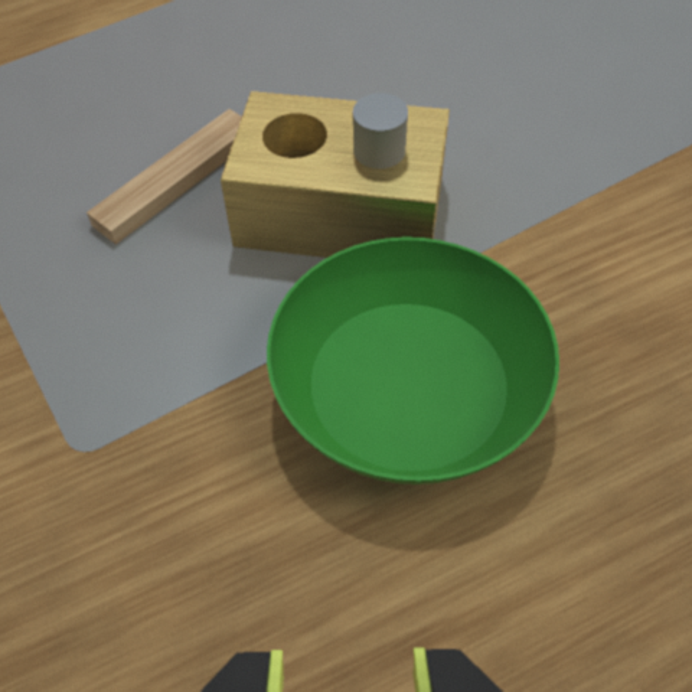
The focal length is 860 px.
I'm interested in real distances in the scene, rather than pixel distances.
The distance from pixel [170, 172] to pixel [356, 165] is 4 inches.
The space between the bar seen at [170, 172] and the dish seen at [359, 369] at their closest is 3 inches.
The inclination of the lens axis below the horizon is 56°.
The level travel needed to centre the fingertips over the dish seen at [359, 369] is 5 inches.
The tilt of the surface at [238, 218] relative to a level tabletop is 90°.
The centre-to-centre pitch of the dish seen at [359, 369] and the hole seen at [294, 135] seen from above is 4 inches.
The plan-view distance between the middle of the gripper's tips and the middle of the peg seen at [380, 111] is 8 inches.
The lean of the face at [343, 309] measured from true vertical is 39°.
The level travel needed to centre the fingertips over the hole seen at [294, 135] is 9 inches.
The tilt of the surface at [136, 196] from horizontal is 0°.
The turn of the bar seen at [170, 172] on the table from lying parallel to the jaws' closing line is 47°.
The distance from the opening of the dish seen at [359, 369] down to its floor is 1 inch.
